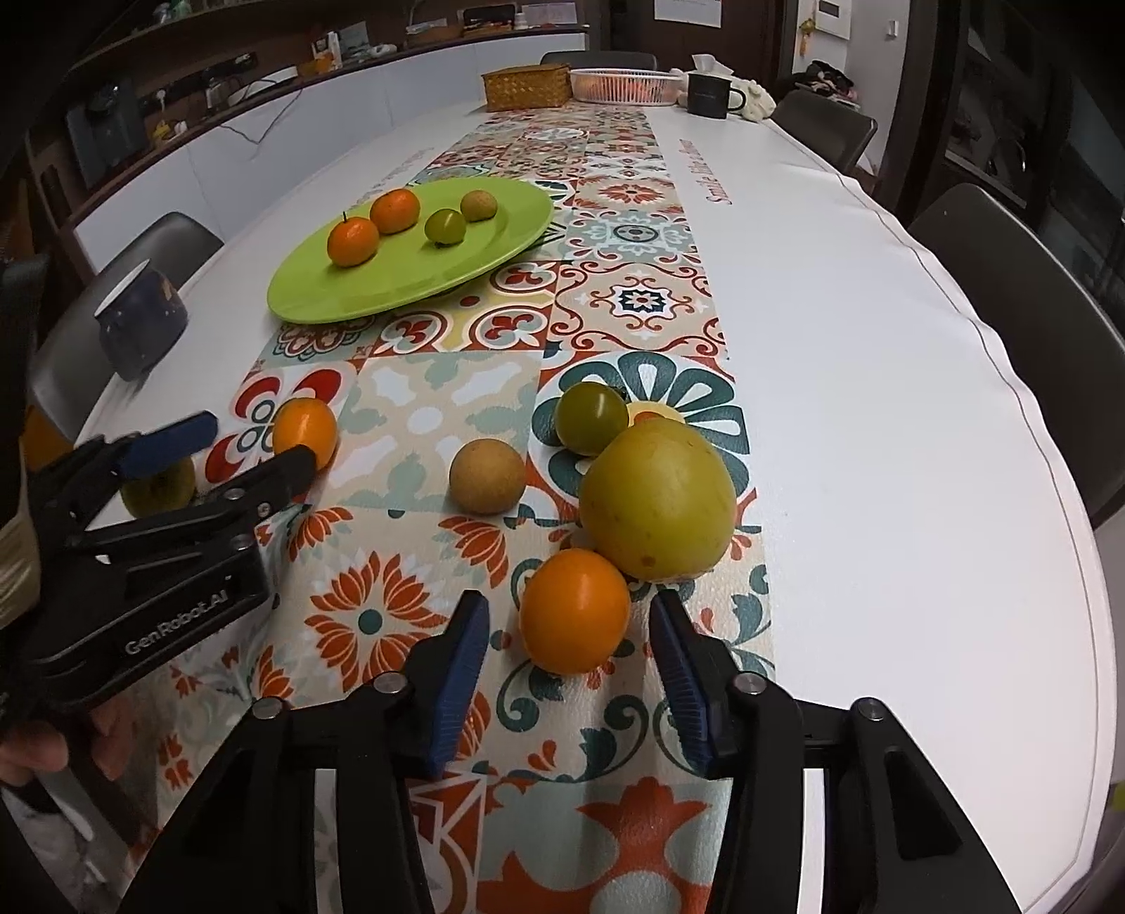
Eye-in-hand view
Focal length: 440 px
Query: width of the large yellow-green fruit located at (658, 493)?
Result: 4.6 centimetres.
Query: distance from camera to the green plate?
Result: 24.7 centimetres.
